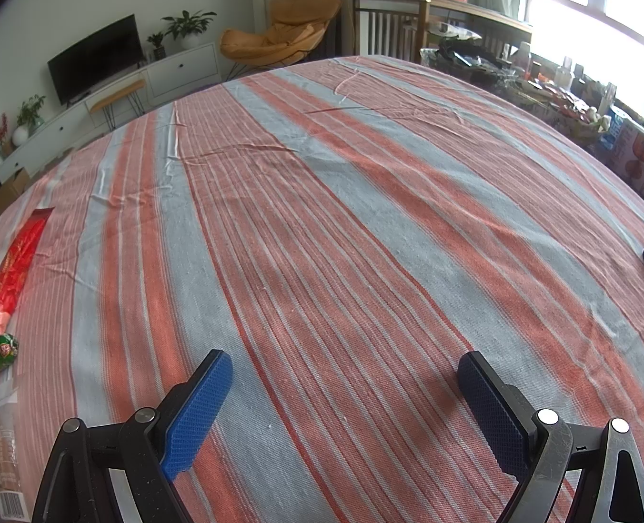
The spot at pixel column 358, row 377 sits 11.3 cm from the camera.
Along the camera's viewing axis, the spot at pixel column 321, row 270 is 14.9 cm out.
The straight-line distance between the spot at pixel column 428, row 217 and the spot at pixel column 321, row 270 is 7.4 cm.
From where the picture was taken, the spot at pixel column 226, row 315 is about 13.6 cm away.
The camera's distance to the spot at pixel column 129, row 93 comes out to 169.4 cm.
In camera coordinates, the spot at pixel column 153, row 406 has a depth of 10.7 cm.
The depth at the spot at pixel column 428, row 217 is 16.9 cm.
